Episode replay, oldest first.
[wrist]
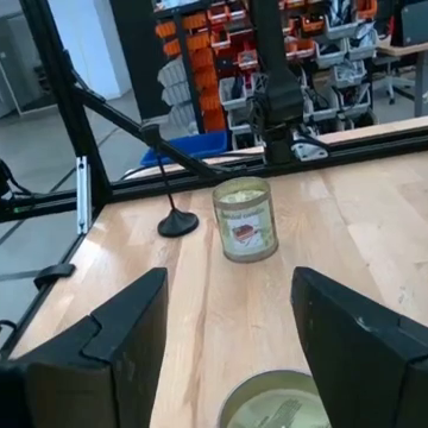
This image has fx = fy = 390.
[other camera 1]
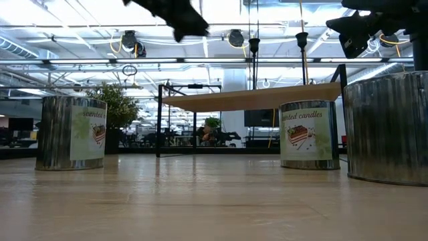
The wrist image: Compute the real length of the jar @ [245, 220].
Approximately 11.1 centimeters
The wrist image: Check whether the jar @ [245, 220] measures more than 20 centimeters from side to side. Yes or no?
No
